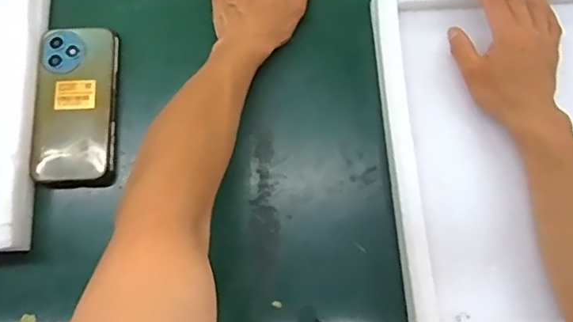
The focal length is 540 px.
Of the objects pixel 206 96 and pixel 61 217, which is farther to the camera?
pixel 61 217

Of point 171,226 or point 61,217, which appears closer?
point 171,226

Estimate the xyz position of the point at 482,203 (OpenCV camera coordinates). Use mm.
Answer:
(186, 40, 522)

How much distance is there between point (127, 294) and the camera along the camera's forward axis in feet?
0.990

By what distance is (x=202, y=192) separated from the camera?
0.383 metres

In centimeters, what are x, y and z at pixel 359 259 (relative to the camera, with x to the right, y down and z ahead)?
(7.0, 9.5, 53.2)

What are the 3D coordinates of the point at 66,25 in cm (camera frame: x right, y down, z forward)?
(-24.3, -15.0, 58.3)

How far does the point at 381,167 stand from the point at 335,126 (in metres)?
0.065

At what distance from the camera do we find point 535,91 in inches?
19.20

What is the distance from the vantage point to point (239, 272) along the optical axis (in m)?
0.526

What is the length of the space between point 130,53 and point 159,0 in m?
0.067

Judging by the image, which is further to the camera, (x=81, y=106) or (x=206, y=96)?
(x=81, y=106)

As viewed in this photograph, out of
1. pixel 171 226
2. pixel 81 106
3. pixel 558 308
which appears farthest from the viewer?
pixel 81 106

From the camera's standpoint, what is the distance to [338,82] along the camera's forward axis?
579 millimetres

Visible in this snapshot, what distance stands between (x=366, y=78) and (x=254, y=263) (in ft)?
0.744

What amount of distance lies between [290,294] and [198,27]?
0.296 m

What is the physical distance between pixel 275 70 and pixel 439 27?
177 millimetres

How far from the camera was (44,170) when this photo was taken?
517mm

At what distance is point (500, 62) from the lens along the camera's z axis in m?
0.498

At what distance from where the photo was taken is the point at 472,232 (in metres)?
0.511

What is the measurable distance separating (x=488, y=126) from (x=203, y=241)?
31.7 cm

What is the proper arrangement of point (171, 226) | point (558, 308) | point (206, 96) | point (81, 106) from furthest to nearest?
point (81, 106)
point (558, 308)
point (206, 96)
point (171, 226)

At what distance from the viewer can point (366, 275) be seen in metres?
0.529
